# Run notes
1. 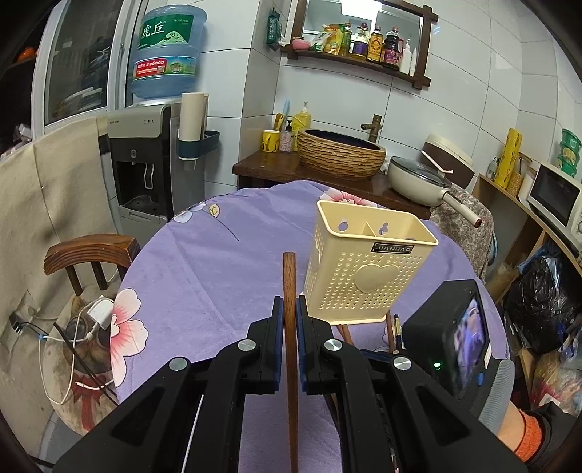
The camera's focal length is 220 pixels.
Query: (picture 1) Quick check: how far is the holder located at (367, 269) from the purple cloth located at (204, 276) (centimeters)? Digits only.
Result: 24.4
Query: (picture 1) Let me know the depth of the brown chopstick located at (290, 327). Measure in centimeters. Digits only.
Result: 11.1
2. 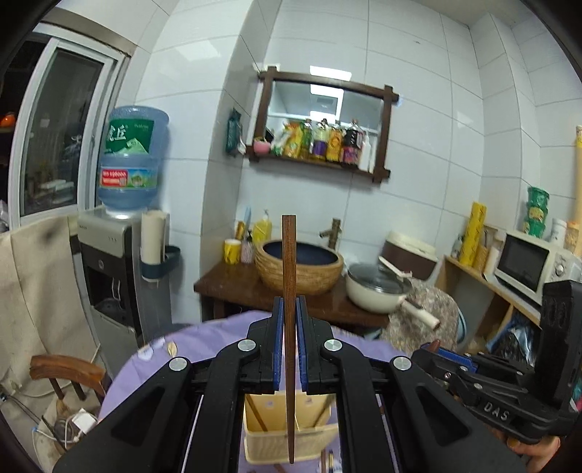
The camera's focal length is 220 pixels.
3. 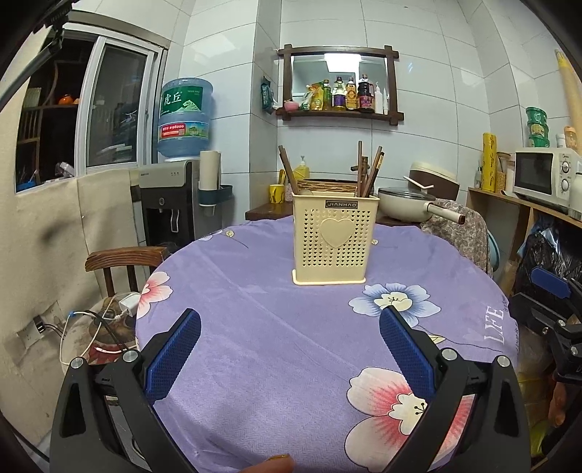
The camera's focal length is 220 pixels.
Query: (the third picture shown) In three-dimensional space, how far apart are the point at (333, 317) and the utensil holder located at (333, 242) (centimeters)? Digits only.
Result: 12.2
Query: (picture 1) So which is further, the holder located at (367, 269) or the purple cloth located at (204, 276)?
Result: purple cloth
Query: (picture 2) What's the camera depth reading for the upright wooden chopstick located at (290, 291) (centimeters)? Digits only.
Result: 11.7
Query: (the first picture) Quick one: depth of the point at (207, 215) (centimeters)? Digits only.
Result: 47.0
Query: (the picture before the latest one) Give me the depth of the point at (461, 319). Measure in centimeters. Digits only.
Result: 89.1
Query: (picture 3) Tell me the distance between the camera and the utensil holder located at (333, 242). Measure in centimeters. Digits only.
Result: 36.0
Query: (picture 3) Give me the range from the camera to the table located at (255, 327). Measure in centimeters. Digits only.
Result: 27.3
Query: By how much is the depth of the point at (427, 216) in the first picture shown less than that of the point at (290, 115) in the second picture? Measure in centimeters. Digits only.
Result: 31.9
